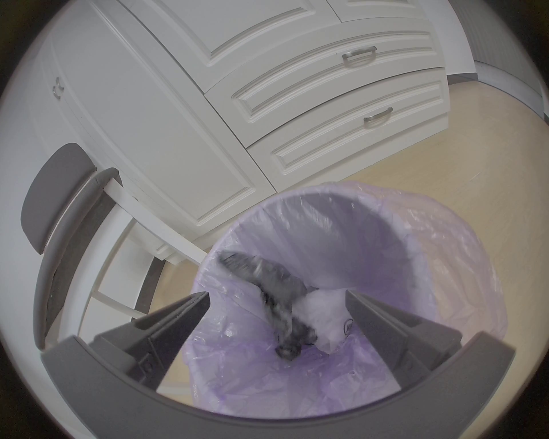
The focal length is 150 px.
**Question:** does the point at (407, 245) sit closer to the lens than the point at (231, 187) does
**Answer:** Yep

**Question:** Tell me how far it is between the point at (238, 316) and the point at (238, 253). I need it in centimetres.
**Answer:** Approx. 8.4 cm

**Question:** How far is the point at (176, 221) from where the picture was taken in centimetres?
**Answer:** Approx. 55.2 cm

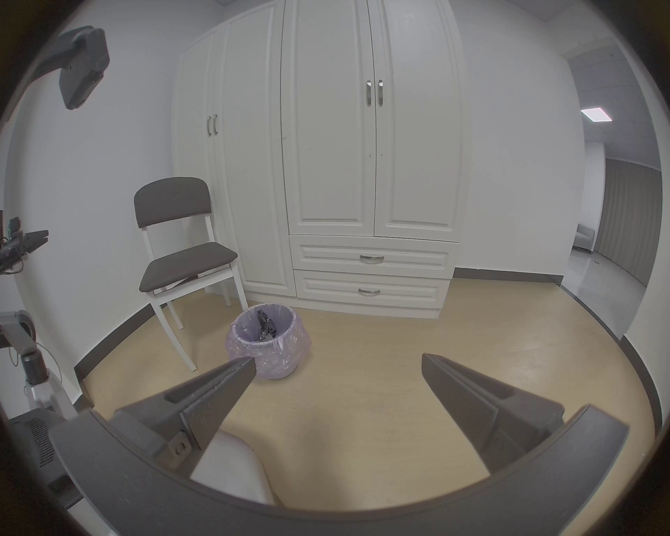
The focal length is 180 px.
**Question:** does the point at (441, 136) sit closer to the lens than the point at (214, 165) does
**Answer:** Yep

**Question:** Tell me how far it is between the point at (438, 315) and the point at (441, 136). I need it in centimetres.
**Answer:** Approx. 85.9 cm

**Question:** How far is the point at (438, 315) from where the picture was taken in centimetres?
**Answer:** Approx. 89.5 cm

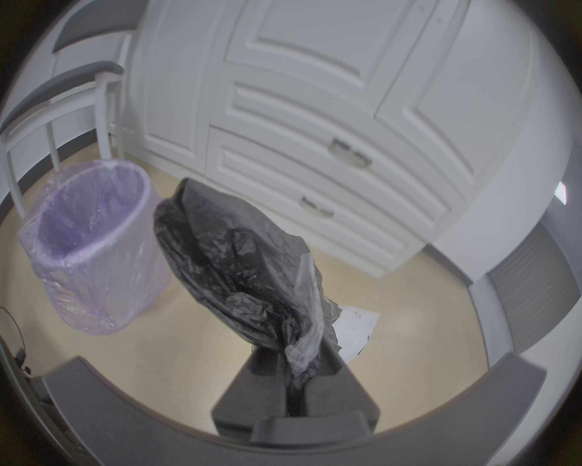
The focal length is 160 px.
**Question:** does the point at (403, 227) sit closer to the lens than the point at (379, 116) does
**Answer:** Nope

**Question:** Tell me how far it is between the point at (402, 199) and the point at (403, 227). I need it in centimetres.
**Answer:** Approx. 10.4 cm

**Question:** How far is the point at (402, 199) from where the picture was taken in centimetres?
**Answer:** Approx. 37.6 cm

